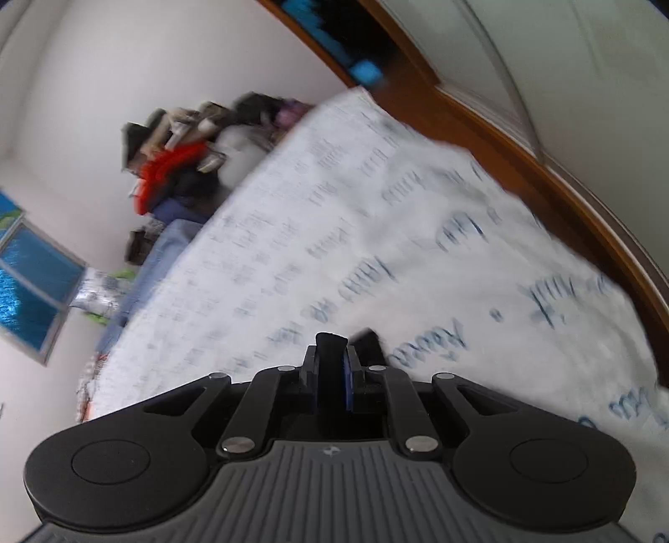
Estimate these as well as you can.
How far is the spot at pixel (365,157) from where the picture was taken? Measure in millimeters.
around 293 mm

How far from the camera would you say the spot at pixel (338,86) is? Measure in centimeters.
around 217.8 cm

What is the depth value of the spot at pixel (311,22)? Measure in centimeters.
around 213.7 cm

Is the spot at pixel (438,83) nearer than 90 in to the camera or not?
yep

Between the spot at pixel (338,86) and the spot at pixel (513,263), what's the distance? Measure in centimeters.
around 259.3 cm

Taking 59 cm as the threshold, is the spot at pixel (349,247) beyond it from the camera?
nope

